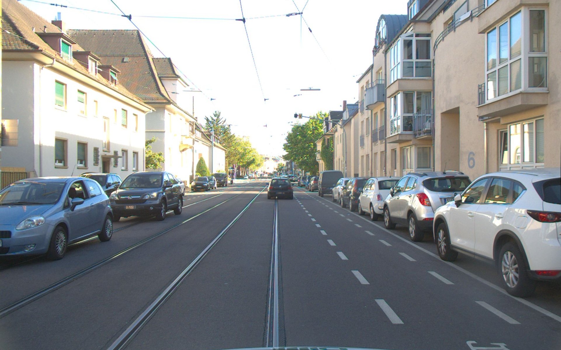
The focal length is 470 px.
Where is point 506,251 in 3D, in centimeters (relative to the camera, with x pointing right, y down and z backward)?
(313, 107, -668)

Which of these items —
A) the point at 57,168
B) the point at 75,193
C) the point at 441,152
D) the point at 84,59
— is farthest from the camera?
the point at 84,59

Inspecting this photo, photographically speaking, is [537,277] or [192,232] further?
[192,232]

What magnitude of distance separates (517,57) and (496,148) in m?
4.48

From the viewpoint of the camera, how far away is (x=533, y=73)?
1343 centimetres

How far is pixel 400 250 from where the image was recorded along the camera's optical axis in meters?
10.0

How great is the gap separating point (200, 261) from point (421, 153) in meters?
18.6

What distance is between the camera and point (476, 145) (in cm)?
1745

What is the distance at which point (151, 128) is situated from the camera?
157 feet

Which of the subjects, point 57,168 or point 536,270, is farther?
point 57,168

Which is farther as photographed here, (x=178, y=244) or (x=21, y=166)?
(x=21, y=166)

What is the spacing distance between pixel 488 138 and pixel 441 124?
4.12 m

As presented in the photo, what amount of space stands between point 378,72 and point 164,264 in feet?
91.7

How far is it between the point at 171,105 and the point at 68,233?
39826 millimetres

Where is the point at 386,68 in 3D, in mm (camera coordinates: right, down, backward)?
(6478, -6365, -30236)

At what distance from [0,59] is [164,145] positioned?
29.4m

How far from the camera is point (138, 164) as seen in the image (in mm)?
38518

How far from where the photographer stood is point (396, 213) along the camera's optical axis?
1347cm

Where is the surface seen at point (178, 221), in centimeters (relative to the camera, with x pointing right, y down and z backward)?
(-355, 156, -1566)

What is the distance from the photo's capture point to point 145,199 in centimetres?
1560

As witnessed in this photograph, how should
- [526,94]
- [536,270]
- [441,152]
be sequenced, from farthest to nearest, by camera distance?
[441,152]
[526,94]
[536,270]

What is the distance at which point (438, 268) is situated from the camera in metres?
8.11

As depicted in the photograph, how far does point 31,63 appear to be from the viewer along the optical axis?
2201 cm
